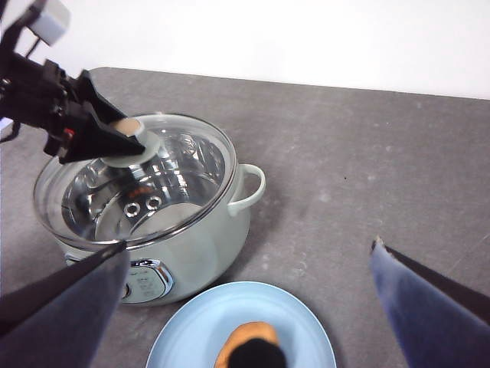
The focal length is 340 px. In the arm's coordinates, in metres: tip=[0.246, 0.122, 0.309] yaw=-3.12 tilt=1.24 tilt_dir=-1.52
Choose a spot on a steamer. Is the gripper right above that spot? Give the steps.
Steamer: pixel (207, 238)
Spot straight below the gripper: below the picture
Error right in the picture ≈ -0.063 m
Error up in the picture ≈ 0.168 m
Picture right, in the arm's axes = (cos(yaw), sin(yaw)) = (cos(-3.12), sin(-3.12)) = (-1.000, -0.022)
Picture up, in the arm's axes = (-sin(yaw), cos(yaw)) = (0.022, -1.000)
Move = error right * picture right + error up * picture up = -0.063 * (-1.000, -0.022) + 0.168 * (0.022, -1.000) = (0.067, -0.167) m
Target = tip + move = (0.246, 0.122) + (0.067, -0.167) = (0.313, -0.045) m
Length of the move = sqrt(0.067^2 + (-0.167)^2) = 0.180 m
Lined up (within 0.02 m)? 0.180 >= 0.02, so no
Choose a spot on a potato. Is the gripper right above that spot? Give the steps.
Potato: pixel (239, 337)
Spot straight below the gripper: below the picture
Error right in the picture ≈ -0.029 m
Error up in the picture ≈ 0.079 m
Picture right, in the arm's axes = (cos(yaw), sin(yaw)) = (cos(-3.12), sin(-3.12)) = (-1.000, -0.022)
Picture up, in the arm's axes = (-sin(yaw), cos(yaw)) = (0.022, -1.000)
Move = error right * picture right + error up * picture up = -0.029 * (-1.000, -0.022) + 0.079 * (0.022, -1.000) = (0.031, -0.078) m
Target = tip + move = (0.246, 0.122) + (0.031, -0.078) = (0.277, 0.044) m
Length of the move = sqrt(0.031^2 + (-0.078)^2) = 0.084 m
Lined up (within 0.02 m)? 0.084 >= 0.02, so no
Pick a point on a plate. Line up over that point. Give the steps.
Plate: pixel (184, 337)
Spot straight below the gripper: below the picture
Error right in the picture ≈ -0.098 m
Error up in the picture ≈ 0.105 m
Picture right, in the arm's axes = (cos(yaw), sin(yaw)) = (cos(-3.12), sin(-3.12)) = (-1.000, -0.022)
Picture up, in the arm's axes = (-sin(yaw), cos(yaw)) = (0.022, -1.000)
Move = error right * picture right + error up * picture up = -0.098 * (-1.000, -0.022) + 0.105 * (0.022, -1.000) = (0.100, -0.103) m
Target = tip + move = (0.246, 0.122) + (0.100, -0.103) = (0.346, 0.019) m
Length of the move = sqrt(0.100^2 + (-0.103)^2) = 0.144 m
Lined up already (within 0.02 m)? 0.144 >= 0.02, so no
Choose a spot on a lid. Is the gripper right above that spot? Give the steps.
Lid: pixel (164, 180)
Spot straight below the gripper: below the picture
Error right in the picture ≈ -0.151 m
Error up in the picture ≈ 0.321 m
Picture right, in the arm's axes = (cos(yaw), sin(yaw)) = (cos(-3.12), sin(-3.12)) = (-1.000, -0.022)
Picture up, in the arm's axes = (-sin(yaw), cos(yaw)) = (0.022, -1.000)
Move = error right * picture right + error up * picture up = -0.151 * (-1.000, -0.022) + 0.321 * (0.022, -1.000) = (0.158, -0.318) m
Target = tip + move = (0.246, 0.122) + (0.158, -0.318) = (0.404, -0.196) m
Length of the move = sqrt(0.158^2 + (-0.318)^2) = 0.355 m
Lined up (within 0.02 m)? 0.355 >= 0.02, so no
